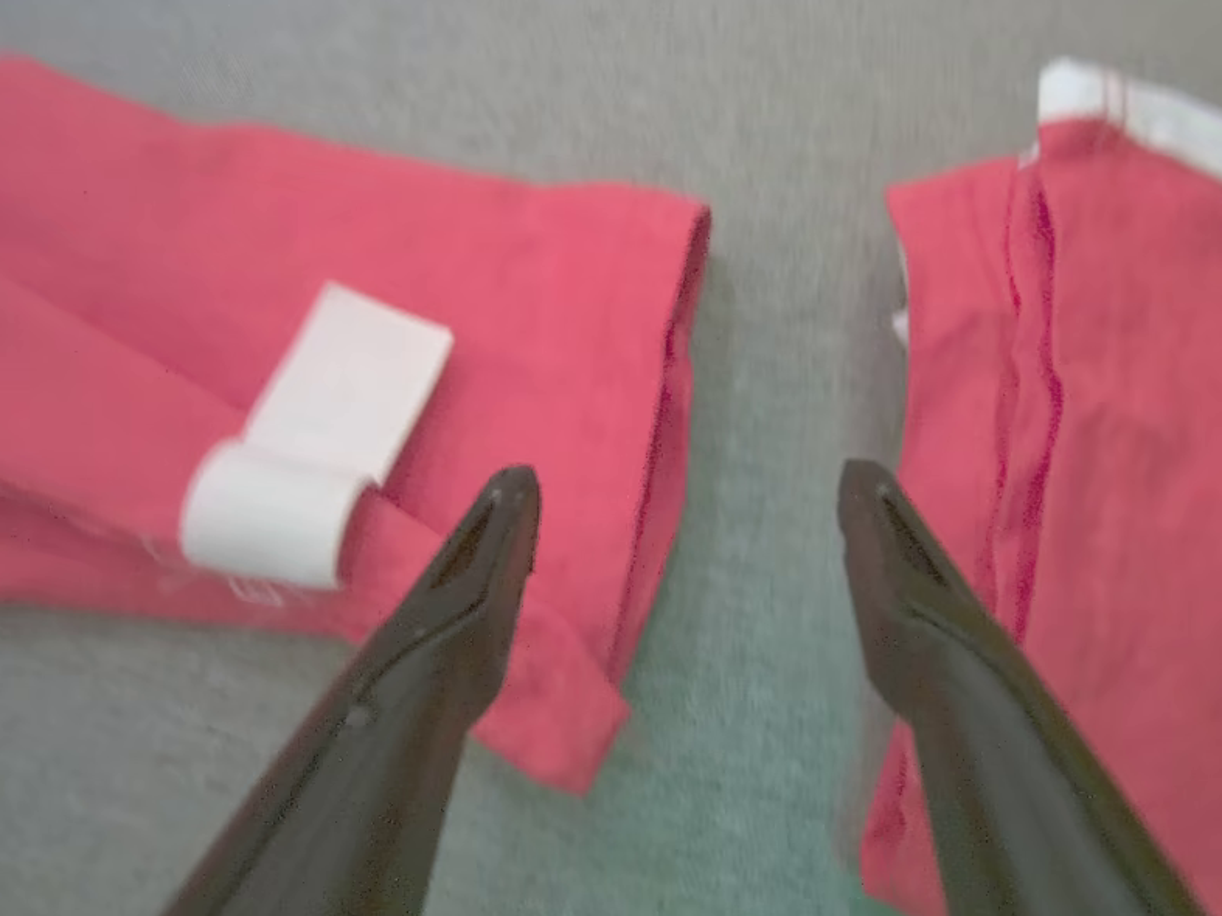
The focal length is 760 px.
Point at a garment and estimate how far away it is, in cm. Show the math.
Position in the image: (10, 266)
Edge pixels: (112, 610), (211, 128)
Size in the image = sqrt((211 - 112)**2 + (610 - 128)**2) = 492 px
Physical size ~ 10.8 cm
Depth = focal length * physical size / size in the image = 760 * 10.8 / 492 = 16.7 cm
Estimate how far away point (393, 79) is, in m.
0.207
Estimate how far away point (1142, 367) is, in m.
0.133
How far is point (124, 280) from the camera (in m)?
0.156
